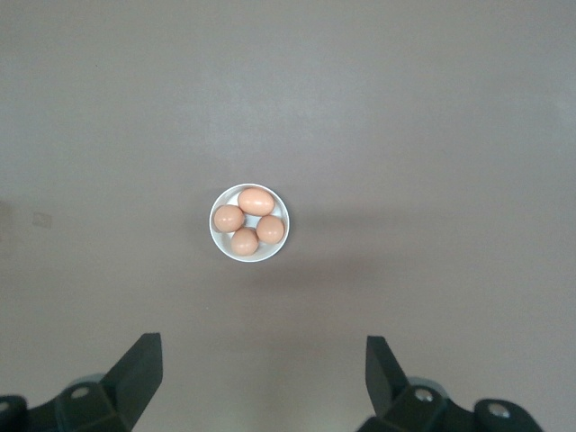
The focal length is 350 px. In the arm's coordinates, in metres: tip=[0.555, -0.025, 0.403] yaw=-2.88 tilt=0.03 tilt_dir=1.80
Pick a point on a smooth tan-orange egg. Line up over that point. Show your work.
Smooth tan-orange egg: at (271, 227)
Spot straight below the gripper: (280, 223)
Offset right in the image ≈ -0.014 m
Offset up in the image ≈ -0.005 m
Image right, in the arm's axes = (cos(yaw), sin(yaw)) = (cos(-2.88), sin(-2.88)) = (-0.966, -0.259)
Image up, in the arm's axes = (-sin(yaw), cos(yaw)) = (0.259, -0.966)
Move = offset right × image right + offset up × image up = -0.014 × (-0.966, -0.259) + (-0.005) × (0.259, -0.966) = (0.012, 0.008) m
Target = tip + move = (0.555, -0.025) + (0.012, 0.008) = (0.567, -0.017) m
Length of the move = √(0.012² + 0.008²) = 0.014 m
Lined up already (within 0.02 m)? 0.014 < 0.02, so yes
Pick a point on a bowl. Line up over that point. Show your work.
Bowl: at (222, 238)
Spot straight below the gripper: (280, 223)
Offset right in the image ≈ -0.091 m
Offset up in the image ≈ -0.025 m
Image right, in the arm's axes = (cos(yaw), sin(yaw)) = (cos(-2.88), sin(-2.88)) = (-0.966, -0.259)
Image up, in the arm's axes = (-sin(yaw), cos(yaw)) = (0.259, -0.966)
Move = offset right × image right + offset up × image up = -0.091 × (-0.966, -0.259) + (-0.025) × (0.259, -0.966) = (0.081, 0.048) m
Target = tip + move = (0.555, -0.025) + (0.081, 0.048) = (0.636, 0.023) m
Length of the move = √(0.081² + 0.048²) = 0.094 m
Lined up already (within 0.02 m)? 0.094 ≥ 0.02, so no
